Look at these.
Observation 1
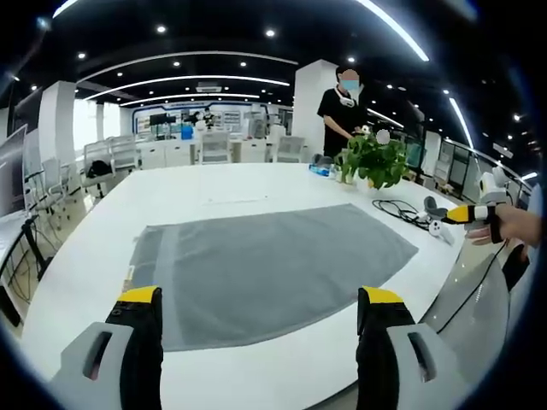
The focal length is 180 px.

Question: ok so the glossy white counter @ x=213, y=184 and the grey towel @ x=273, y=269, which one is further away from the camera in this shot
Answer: The glossy white counter

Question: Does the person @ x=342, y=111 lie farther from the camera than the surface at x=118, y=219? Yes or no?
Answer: Yes

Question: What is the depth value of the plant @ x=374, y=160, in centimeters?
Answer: 69.7 centimetres

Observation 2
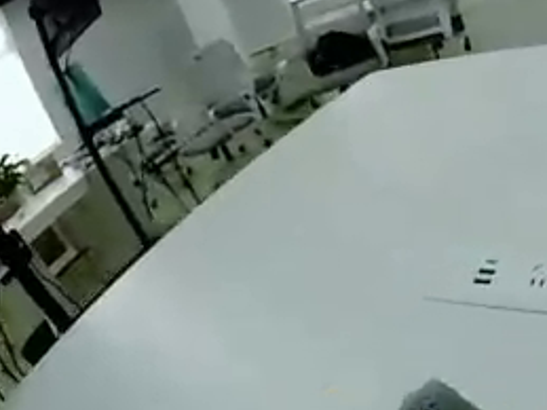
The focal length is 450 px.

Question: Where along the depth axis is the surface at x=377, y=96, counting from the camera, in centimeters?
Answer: 76.9 centimetres

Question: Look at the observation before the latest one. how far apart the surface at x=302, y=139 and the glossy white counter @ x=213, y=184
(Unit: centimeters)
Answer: 253.5 centimetres

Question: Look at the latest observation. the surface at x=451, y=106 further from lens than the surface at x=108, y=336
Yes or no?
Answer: Yes

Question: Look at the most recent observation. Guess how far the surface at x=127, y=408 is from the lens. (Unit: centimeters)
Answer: 35.0 centimetres

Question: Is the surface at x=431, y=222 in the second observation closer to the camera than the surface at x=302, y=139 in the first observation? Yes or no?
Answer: Yes

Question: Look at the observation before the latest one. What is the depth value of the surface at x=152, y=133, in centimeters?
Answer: 457.3 centimetres

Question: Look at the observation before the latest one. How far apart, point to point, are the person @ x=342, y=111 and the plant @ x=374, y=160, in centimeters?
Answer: 108.3 centimetres

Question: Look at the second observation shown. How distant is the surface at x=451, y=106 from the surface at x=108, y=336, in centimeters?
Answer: 53.1 centimetres

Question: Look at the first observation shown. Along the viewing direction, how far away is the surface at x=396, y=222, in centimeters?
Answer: 56.0 centimetres

